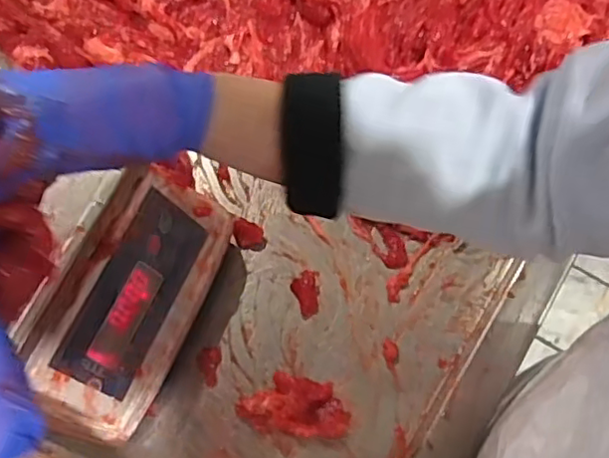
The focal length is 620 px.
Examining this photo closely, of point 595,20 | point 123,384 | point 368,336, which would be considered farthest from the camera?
point 595,20

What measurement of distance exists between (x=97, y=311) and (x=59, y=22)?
15.17 inches

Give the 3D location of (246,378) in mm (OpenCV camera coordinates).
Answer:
(-53, 136, 566)

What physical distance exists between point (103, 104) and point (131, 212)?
0.20 meters

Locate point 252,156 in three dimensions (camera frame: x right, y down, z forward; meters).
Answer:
(-0.030, -0.041, 0.356)

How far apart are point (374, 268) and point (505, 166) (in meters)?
0.28

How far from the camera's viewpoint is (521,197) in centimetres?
33.8

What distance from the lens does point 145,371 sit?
0.52 meters

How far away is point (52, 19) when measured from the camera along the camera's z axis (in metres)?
0.71

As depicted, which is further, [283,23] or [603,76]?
[283,23]

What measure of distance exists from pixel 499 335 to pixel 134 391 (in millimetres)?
310

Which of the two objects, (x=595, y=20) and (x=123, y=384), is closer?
(x=123, y=384)

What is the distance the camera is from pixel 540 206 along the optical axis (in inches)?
13.27

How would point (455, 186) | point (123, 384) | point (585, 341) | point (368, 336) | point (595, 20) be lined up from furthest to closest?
point (595, 20) > point (368, 336) > point (123, 384) > point (585, 341) > point (455, 186)

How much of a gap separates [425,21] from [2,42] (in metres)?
0.46

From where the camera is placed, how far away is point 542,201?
1.100ft

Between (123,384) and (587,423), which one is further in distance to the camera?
(123,384)

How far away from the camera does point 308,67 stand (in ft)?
2.23

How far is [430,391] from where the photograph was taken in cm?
55.1

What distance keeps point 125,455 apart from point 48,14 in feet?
1.61

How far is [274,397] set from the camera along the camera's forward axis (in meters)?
0.54

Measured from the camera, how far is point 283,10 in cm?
68.6

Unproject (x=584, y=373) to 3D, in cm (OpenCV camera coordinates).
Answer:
(16.1, 8.3, 35.8)
